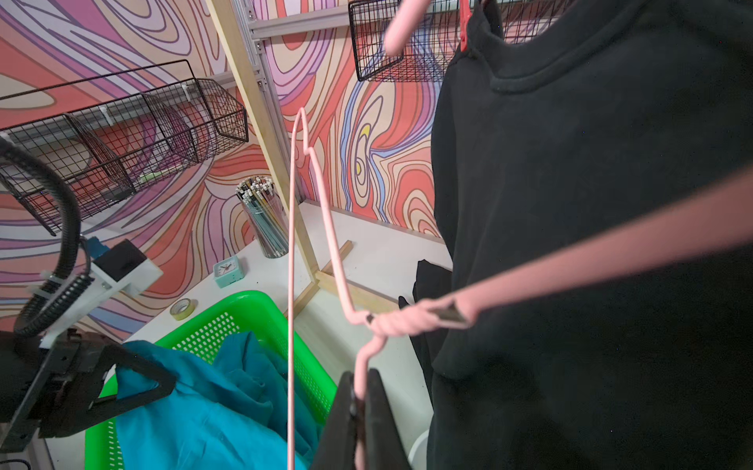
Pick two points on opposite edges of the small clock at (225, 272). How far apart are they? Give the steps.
Real size ≈ 6.5 cm
Opposite edges: (214, 277), (240, 266)
Apparent size = √((240 − 214)² + (277 − 266)²) = 28 px
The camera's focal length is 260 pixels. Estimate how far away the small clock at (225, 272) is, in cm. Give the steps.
Distance = focal length × real size ÷ apparent size = 260 × 6.5 ÷ 28 = 60.4 cm
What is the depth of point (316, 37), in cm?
59.9
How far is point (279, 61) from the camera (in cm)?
69.0
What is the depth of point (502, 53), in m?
0.168
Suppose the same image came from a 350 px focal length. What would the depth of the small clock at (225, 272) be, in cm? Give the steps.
Distance = focal length × real size ÷ apparent size = 350 × 6.5 ÷ 28 = 81.2 cm
